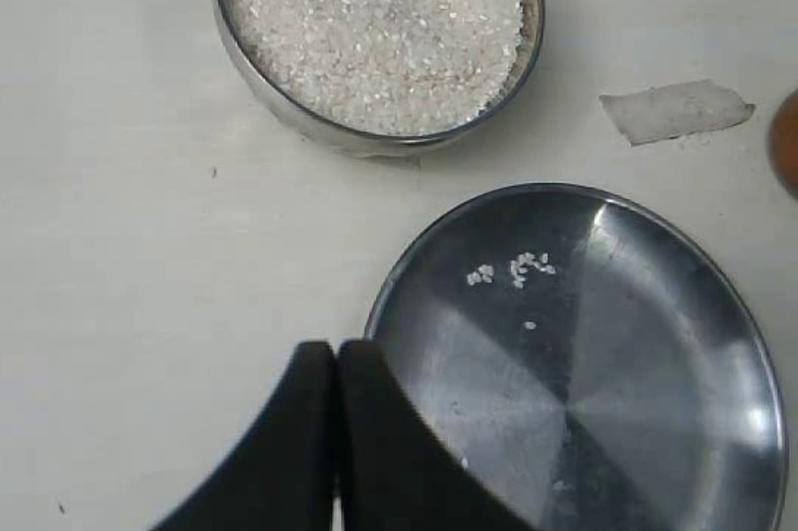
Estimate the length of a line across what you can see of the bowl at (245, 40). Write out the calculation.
Real size: about 13.5 cm
Edges: (218, 21), (542, 21)
Apparent size = 542 - 218 = 324 px
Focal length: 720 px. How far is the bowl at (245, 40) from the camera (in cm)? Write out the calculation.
Depth = focal length * real size / apparent size = 720 * 13.5 / 324 = 30.0 cm
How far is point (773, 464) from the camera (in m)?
0.326
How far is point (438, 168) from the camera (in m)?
0.344
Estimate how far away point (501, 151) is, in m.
0.354
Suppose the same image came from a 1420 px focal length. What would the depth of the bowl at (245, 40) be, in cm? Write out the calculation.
Depth = focal length * real size / apparent size = 1420 * 13.5 / 324 = 59.2 cm
